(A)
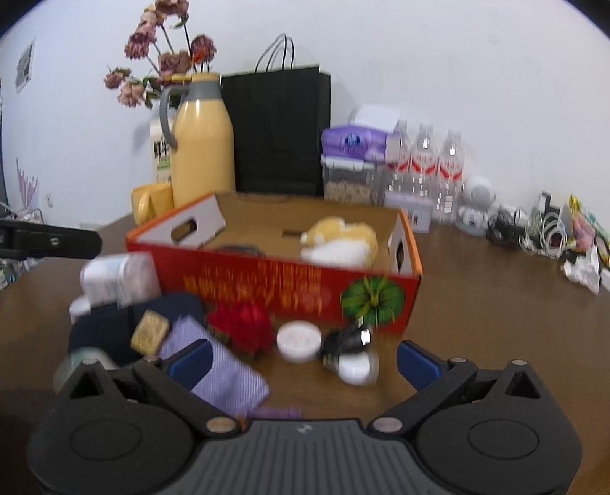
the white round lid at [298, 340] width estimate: 1.6 inches.
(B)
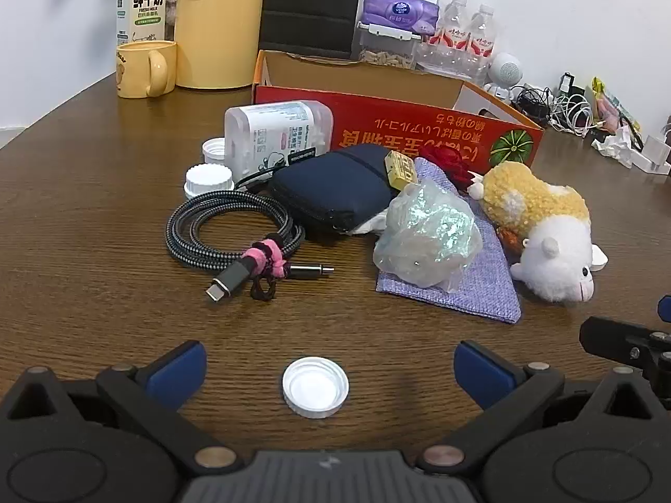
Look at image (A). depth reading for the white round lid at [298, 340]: 9.9 inches.
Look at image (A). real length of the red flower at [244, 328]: 2.3 inches.
